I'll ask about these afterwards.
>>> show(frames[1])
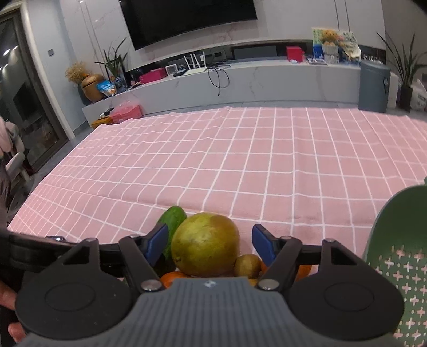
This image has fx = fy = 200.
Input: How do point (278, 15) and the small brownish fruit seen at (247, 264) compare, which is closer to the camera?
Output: small brownish fruit seen at (247, 264)
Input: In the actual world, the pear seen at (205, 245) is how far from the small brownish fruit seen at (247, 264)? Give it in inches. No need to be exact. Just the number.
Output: 2
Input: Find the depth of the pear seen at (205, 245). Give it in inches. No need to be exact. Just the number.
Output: 6
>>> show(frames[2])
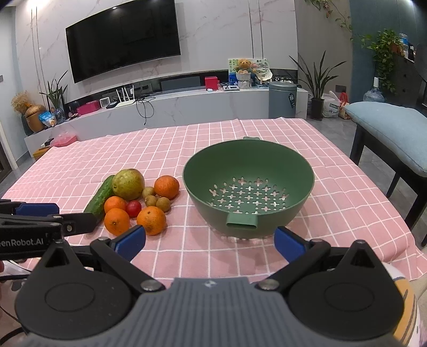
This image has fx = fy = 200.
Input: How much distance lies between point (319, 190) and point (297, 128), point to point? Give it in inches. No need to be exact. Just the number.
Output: 13
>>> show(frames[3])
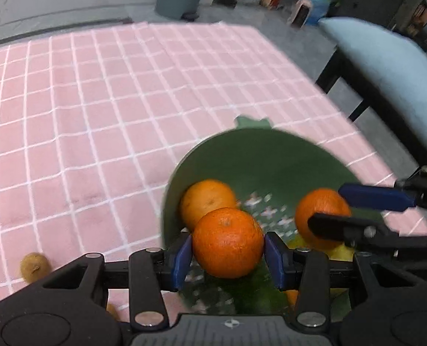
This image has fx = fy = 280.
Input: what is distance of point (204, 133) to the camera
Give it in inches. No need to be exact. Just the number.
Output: 13
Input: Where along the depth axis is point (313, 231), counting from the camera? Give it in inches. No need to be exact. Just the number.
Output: 7
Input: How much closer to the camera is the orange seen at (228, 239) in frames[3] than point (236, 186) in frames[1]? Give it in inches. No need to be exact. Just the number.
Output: 6
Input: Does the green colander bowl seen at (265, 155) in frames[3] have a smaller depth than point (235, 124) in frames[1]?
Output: Yep.
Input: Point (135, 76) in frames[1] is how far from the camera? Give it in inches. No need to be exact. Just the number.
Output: 77
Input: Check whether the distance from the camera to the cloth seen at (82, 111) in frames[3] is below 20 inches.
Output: Yep.
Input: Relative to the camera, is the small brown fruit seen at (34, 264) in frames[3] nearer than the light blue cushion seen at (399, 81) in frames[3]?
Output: Yep.
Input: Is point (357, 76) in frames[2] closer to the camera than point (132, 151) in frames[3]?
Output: Nope.
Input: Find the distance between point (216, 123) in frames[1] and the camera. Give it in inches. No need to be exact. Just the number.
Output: 18
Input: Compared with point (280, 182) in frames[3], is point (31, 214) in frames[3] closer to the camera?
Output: Yep.
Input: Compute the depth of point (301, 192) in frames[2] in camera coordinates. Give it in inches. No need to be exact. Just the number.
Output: 11
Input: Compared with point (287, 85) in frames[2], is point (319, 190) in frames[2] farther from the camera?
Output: Nope.
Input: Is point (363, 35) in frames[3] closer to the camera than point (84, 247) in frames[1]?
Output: Nope.
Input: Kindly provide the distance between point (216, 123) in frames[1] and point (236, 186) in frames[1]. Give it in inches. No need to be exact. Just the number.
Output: 9
